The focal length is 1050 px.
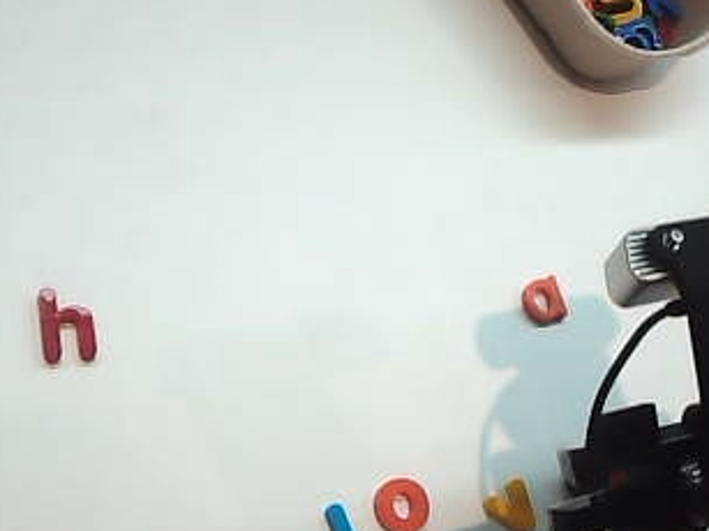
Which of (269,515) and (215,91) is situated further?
(215,91)

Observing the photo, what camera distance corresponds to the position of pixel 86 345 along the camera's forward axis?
44.3cm

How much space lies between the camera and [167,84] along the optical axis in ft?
1.691

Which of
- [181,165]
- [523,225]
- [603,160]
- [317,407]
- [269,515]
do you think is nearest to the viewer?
[269,515]

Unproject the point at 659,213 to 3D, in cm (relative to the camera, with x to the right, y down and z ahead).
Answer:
(16.9, -2.9, 57.5)

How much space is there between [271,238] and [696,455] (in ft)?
0.717

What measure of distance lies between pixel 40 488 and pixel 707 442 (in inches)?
10.04

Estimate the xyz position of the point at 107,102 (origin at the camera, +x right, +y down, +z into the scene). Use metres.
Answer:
(-0.113, -0.074, 0.501)

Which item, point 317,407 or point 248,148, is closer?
point 317,407

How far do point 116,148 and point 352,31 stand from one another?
147mm

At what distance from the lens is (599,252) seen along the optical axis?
551mm

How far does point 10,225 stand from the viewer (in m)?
0.460

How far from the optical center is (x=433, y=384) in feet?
1.596

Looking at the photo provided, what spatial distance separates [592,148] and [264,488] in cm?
27.2

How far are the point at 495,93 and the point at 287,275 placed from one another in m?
0.171

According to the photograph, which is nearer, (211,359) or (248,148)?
(211,359)

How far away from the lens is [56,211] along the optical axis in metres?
0.469

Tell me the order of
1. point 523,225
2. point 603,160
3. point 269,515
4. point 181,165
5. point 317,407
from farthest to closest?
1. point 603,160
2. point 523,225
3. point 181,165
4. point 317,407
5. point 269,515

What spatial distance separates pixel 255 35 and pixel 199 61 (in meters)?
0.035

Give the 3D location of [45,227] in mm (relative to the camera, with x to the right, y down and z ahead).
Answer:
(-132, -16, 465)

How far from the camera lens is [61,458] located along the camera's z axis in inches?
16.62

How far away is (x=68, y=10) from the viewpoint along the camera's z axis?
1.696 feet

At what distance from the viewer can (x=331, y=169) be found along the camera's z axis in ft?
1.711
